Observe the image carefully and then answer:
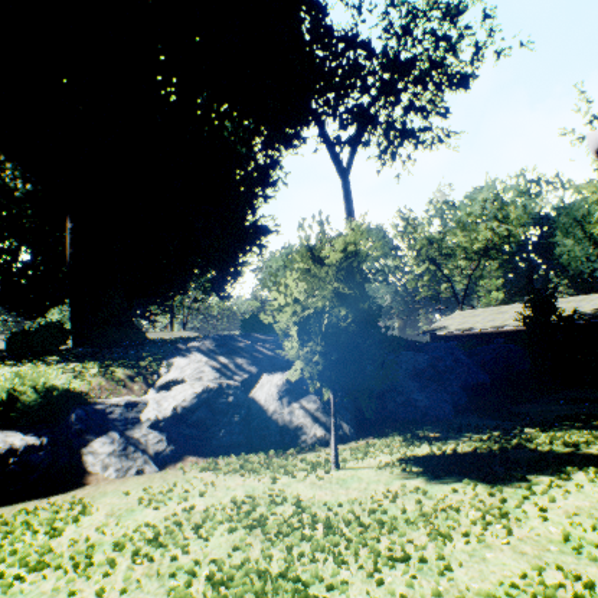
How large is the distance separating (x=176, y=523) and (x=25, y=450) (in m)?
4.21

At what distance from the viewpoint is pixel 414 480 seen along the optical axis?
7798mm

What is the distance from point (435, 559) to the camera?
4.78m

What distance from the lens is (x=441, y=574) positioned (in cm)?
445

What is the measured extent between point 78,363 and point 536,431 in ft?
42.6

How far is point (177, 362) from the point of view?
1282cm

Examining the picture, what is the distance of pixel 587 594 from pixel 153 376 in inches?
457

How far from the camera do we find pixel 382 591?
4.25 m

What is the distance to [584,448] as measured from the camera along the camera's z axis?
359 inches

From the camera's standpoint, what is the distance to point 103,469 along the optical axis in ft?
31.7

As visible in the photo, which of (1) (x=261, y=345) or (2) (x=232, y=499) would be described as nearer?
(2) (x=232, y=499)

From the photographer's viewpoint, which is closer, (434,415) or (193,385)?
(193,385)

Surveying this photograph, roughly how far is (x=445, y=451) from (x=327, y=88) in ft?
75.9

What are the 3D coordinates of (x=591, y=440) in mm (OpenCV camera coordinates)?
(6468, 3127, 9593)

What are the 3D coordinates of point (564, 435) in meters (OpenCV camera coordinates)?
(6.37, 3.29, 10.47)

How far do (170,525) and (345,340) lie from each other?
405 cm

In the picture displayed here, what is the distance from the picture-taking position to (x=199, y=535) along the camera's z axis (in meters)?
5.97

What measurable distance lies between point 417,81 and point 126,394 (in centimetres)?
1914

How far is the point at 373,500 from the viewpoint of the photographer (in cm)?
677

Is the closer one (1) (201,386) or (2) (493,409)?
(1) (201,386)

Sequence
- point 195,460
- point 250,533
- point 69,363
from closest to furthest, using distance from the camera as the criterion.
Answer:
point 250,533
point 195,460
point 69,363

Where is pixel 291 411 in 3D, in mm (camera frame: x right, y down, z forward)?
(-150, 2913, 11788)

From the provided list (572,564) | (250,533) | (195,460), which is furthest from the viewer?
(195,460)
